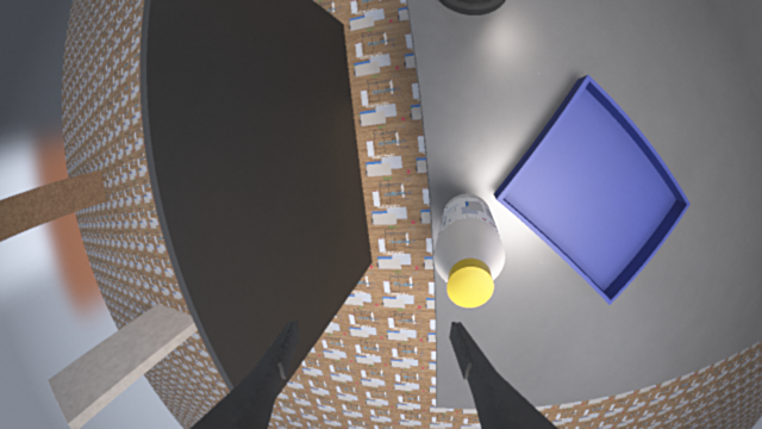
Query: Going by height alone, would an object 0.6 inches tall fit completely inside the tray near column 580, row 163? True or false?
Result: true
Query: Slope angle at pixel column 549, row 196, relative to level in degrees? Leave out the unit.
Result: 0
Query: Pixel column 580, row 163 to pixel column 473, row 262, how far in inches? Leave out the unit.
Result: 7.7
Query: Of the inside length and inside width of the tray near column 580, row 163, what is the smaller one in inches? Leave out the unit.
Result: 6.1
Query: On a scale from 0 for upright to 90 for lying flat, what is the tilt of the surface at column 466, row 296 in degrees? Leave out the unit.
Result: 90
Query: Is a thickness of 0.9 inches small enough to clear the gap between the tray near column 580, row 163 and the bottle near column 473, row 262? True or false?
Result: false
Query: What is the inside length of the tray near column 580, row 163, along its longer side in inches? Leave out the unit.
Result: 7.8
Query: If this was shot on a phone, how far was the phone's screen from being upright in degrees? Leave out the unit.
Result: 67
